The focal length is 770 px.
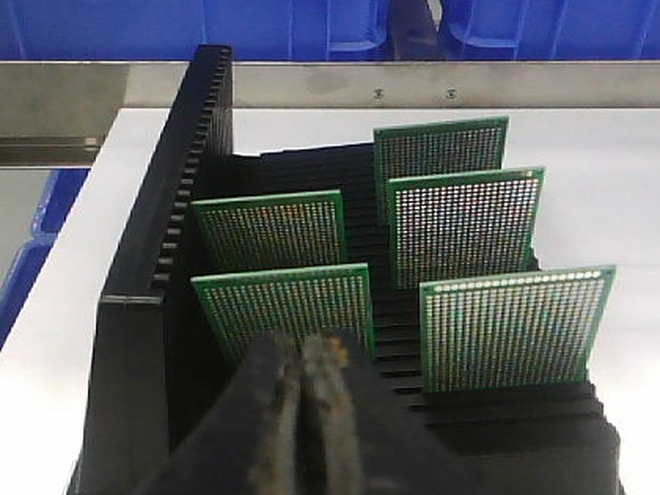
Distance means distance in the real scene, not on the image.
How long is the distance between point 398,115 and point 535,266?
256 mm

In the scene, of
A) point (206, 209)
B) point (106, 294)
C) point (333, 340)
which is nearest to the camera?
point (333, 340)

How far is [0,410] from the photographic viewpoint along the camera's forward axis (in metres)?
0.338

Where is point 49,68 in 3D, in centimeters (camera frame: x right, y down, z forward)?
(-21.5, -13.7, 57.8)

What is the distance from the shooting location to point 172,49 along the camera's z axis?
0.583 m

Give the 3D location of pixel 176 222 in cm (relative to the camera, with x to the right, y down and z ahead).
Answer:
(-5.8, -0.9, 28.7)

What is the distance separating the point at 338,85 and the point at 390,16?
0.095 meters

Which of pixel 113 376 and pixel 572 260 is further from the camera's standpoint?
pixel 572 260

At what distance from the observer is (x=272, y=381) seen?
0.103m

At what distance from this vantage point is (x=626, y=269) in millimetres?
431

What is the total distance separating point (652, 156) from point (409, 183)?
0.310m

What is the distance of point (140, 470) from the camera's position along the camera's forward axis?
28.1 cm

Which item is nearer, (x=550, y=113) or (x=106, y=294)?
(x=106, y=294)

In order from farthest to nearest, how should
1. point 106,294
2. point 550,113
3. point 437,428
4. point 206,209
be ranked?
point 550,113 → point 206,209 → point 437,428 → point 106,294

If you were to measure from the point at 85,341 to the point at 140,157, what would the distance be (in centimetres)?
18.8

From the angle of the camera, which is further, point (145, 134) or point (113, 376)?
point (145, 134)

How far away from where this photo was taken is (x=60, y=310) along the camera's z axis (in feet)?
1.287

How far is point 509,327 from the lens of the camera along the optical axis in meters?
0.272

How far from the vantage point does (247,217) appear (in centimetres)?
31.1

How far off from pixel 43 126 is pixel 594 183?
1.375ft

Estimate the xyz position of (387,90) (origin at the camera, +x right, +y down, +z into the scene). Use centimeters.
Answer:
(4.5, -12.4, 60.3)

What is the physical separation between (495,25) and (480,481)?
552mm

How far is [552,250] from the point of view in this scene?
0.445 metres
